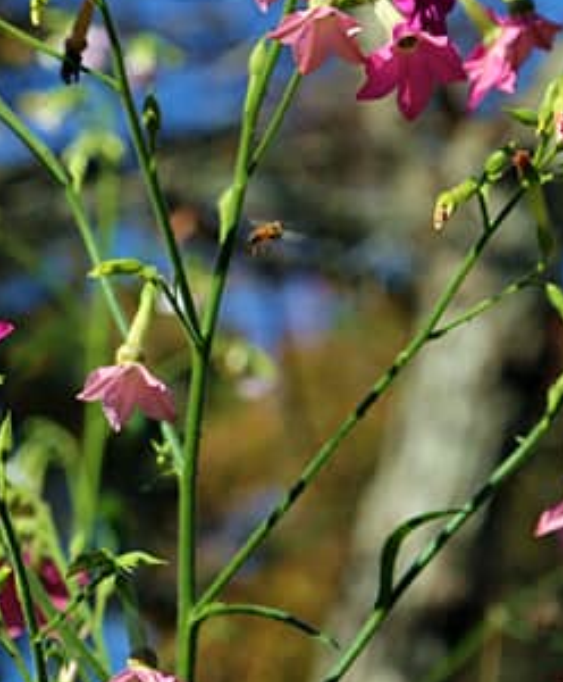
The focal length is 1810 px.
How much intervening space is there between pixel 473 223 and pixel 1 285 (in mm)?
3406

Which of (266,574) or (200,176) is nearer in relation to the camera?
(200,176)

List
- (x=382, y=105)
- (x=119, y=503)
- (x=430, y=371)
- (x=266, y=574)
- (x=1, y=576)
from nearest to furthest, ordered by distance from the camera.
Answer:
(x=1, y=576) < (x=119, y=503) < (x=430, y=371) < (x=382, y=105) < (x=266, y=574)

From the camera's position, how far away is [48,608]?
1.10m

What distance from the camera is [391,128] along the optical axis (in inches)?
207

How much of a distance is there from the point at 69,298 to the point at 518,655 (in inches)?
361

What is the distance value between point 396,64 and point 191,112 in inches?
219

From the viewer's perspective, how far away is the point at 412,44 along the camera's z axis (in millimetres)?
1004

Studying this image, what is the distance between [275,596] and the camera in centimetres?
1080

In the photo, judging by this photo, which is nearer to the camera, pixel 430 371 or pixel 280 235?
pixel 280 235

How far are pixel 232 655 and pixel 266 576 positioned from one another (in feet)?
1.69

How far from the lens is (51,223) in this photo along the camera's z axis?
5.39m

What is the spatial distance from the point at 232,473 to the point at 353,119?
4402 mm

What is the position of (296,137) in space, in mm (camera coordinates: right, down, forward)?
(58, -803, 7176)

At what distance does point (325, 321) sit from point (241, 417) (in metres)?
0.82

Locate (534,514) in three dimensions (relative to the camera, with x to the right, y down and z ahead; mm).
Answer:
(1439, 989, 10471)

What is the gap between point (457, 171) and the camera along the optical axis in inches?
183

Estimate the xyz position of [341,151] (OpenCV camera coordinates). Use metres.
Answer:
(0.23, -0.74, 7.07)

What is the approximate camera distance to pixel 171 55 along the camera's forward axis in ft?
7.08

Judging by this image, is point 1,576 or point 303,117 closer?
point 1,576

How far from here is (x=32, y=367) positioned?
188 cm

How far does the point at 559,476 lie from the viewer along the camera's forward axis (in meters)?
9.66

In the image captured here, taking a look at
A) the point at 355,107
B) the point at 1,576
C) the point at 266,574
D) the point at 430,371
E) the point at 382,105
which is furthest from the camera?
the point at 266,574
